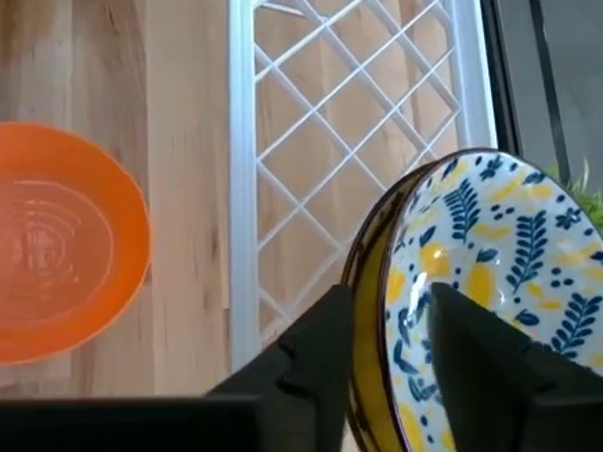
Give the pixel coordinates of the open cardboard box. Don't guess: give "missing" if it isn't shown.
missing
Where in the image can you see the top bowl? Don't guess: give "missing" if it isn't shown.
column 523, row 279
